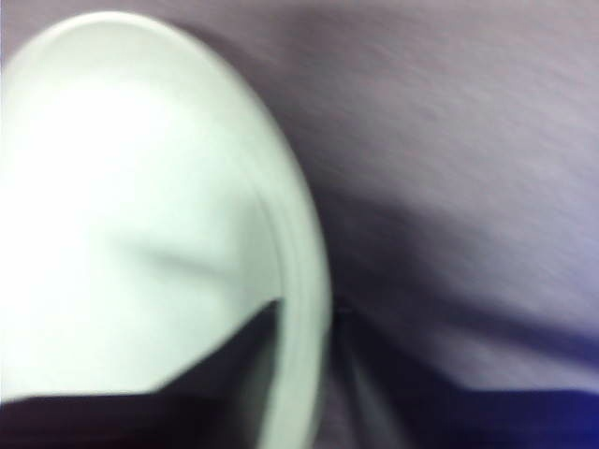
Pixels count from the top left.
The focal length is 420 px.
From the surface at (169, 128) to the surface at (538, 125) it is 12.3 cm.
From the green plate at (140, 206) to the surface at (302, 383) it is 9.3 cm.
From the surface at (22, 149) to the surface at (489, 334) it is 20.9 cm.
From the surface at (228, 108) to the surface at (507, 92) it is 8.9 cm.
